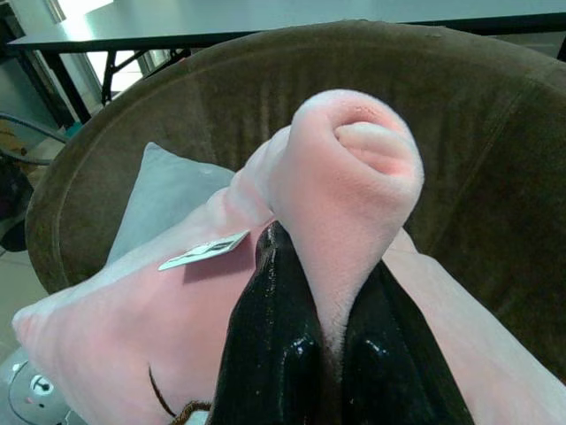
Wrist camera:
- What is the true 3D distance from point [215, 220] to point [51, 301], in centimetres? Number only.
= 15.6
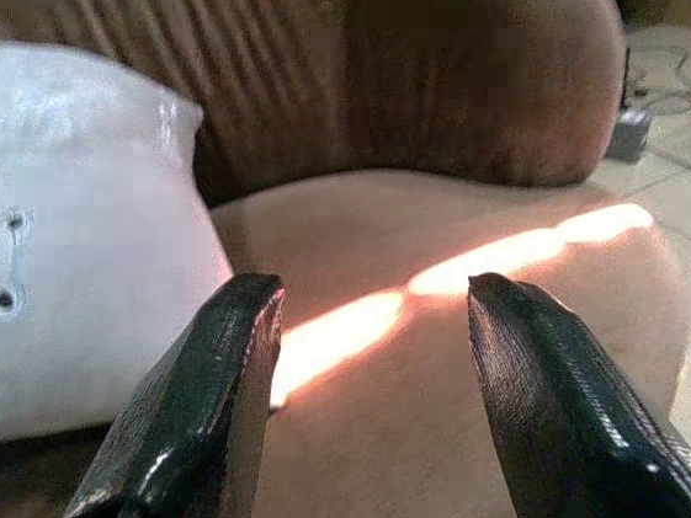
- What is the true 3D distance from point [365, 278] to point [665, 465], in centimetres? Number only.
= 39.7
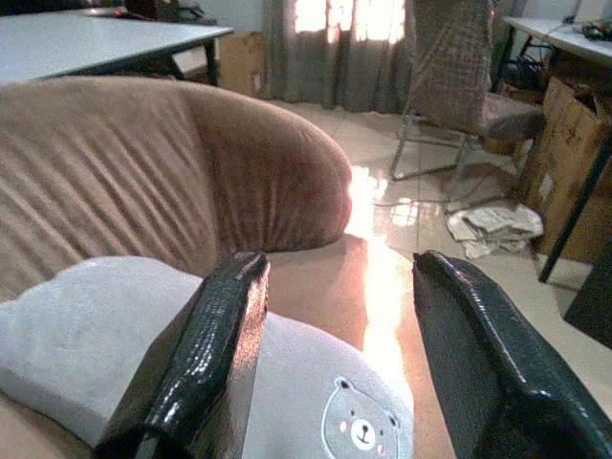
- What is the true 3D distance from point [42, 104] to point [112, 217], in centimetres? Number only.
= 17.6
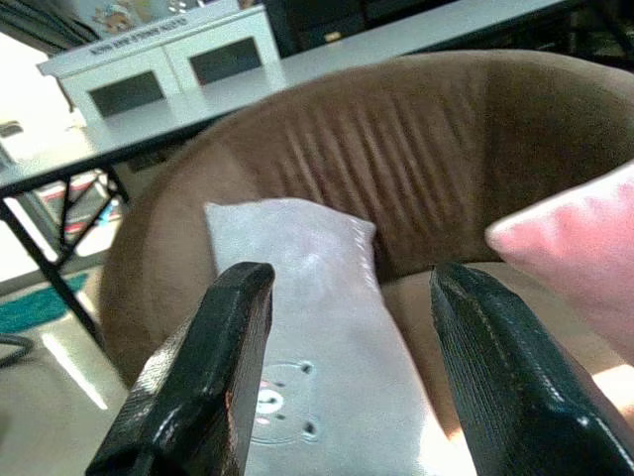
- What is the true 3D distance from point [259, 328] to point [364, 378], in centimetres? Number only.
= 34.5
